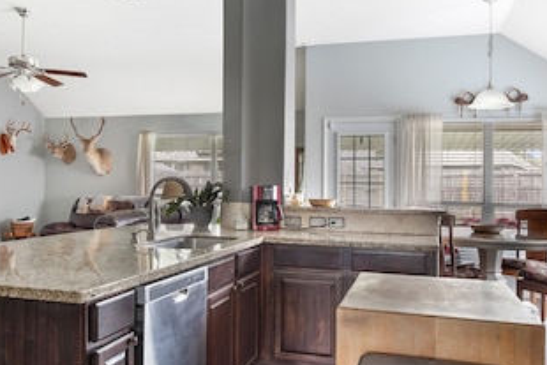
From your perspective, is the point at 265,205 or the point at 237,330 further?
the point at 265,205

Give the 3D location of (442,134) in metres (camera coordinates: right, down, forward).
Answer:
(1.97, -0.57, 6.68)

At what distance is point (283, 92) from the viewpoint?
393 centimetres

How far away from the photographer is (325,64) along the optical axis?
6.91 metres

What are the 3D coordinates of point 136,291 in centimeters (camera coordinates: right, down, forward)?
(-51, 40, 204)

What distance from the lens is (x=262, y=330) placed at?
3.51m

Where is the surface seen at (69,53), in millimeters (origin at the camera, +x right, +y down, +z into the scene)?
(-2666, -1684, 7117)

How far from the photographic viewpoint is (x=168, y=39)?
6.48 metres

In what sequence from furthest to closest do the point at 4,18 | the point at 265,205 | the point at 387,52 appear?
the point at 387,52, the point at 4,18, the point at 265,205

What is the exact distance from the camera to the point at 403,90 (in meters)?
6.72

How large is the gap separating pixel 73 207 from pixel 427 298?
8.30m

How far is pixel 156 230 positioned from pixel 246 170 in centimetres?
103

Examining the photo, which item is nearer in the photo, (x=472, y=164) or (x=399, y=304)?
(x=399, y=304)

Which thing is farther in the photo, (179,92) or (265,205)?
(179,92)

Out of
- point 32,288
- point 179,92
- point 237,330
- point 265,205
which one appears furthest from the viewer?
point 179,92

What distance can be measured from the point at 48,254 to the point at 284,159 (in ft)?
6.33

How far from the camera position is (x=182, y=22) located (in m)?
5.81

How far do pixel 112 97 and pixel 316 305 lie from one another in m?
6.43

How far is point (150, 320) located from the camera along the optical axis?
2098mm

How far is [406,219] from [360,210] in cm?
32

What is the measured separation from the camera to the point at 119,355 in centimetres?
191

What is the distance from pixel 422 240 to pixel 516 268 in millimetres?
1943

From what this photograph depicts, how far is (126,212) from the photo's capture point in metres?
7.48
